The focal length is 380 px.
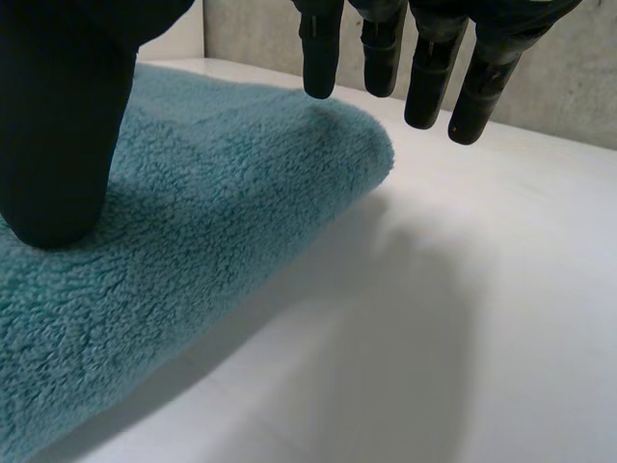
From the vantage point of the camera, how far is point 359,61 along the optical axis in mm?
624

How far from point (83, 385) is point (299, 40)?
0.696m

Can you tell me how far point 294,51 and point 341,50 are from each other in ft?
0.336

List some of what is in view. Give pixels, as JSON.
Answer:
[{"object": "towel", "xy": [194, 232]}]

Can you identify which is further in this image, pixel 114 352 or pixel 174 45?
pixel 174 45

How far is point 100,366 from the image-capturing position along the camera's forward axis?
0.099m

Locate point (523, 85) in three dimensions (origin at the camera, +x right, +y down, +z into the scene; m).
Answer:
(0.290, -0.191, 0.502)

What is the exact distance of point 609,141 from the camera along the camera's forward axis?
0.467 metres

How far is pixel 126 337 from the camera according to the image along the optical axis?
104 mm

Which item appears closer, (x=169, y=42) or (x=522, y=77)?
(x=522, y=77)

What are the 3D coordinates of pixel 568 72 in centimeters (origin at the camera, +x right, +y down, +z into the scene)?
(32.8, -19.4, 46.9)

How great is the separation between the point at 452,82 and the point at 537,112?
0.121 metres

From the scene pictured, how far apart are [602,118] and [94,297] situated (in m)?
0.578

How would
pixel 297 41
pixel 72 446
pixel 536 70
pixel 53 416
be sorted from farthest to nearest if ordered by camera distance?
pixel 297 41 > pixel 536 70 > pixel 72 446 > pixel 53 416

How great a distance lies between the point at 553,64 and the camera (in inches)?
18.67

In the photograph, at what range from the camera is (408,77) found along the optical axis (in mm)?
585

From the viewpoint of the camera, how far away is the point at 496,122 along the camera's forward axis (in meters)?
0.534

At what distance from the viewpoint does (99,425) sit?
0.134m
